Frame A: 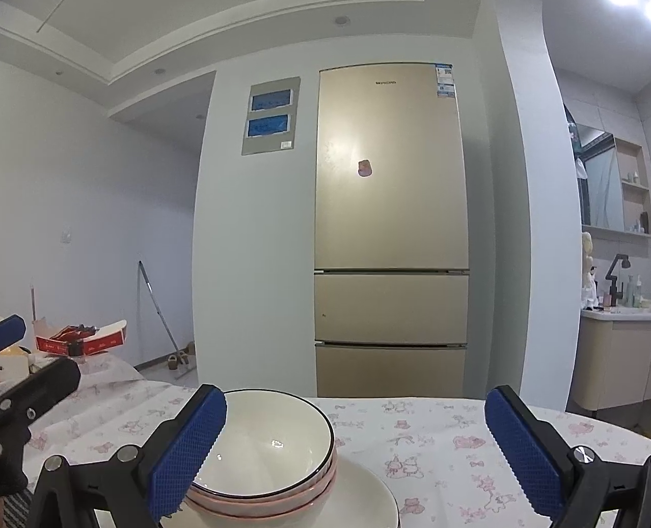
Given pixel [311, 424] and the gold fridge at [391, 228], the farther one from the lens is the gold fridge at [391, 228].
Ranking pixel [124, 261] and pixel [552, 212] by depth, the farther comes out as pixel [124, 261].
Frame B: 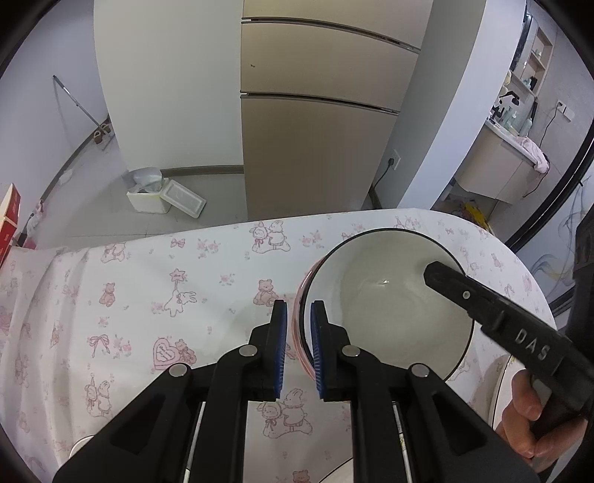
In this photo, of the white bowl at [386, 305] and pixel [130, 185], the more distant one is pixel [130, 185].
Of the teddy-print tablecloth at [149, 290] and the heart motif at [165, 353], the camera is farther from the teddy-print tablecloth.
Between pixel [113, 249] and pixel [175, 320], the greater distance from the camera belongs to pixel [113, 249].
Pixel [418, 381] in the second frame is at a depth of 57 mm.
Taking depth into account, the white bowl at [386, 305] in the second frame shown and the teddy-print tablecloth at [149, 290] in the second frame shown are 225 mm apart.
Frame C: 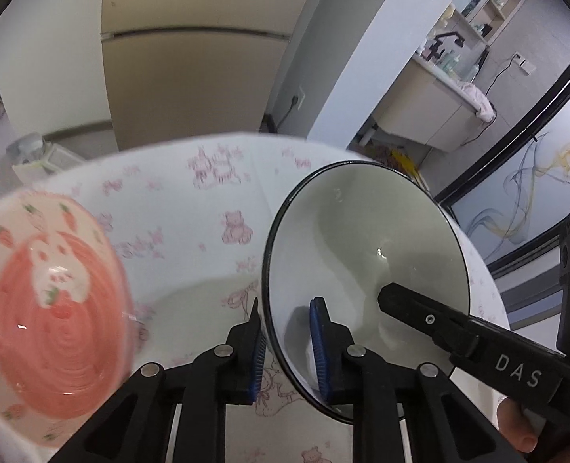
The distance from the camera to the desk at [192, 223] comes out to 184 mm.
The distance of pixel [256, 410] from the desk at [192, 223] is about 148 mm.
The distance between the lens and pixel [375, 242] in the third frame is 142 mm.
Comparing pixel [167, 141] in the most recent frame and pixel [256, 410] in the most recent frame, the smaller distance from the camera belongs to pixel [256, 410] in the most recent frame.
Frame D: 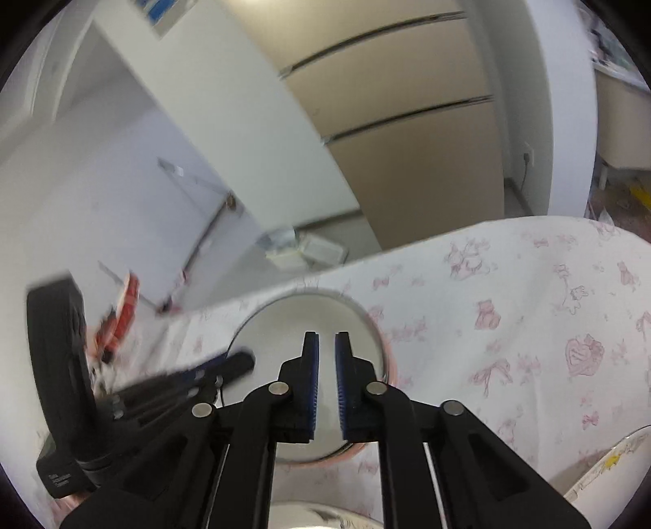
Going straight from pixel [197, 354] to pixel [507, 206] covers 1407 mm.
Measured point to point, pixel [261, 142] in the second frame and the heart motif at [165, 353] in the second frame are 697 mm apart.
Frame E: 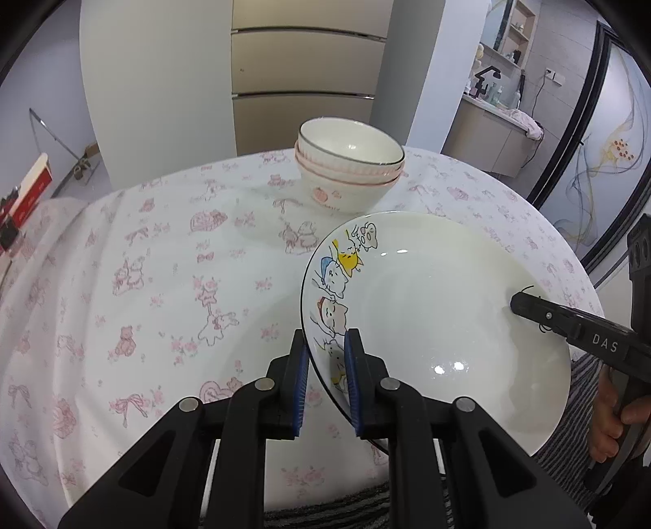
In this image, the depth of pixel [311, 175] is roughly 234 mm.
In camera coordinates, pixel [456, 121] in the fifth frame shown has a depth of 1009 mm.
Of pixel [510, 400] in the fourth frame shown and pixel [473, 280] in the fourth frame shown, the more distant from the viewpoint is pixel [473, 280] in the fourth frame shown.
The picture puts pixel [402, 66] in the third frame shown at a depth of 702 mm.
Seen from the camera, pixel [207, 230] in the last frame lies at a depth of 250 mm.
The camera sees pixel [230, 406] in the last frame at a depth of 64 mm.
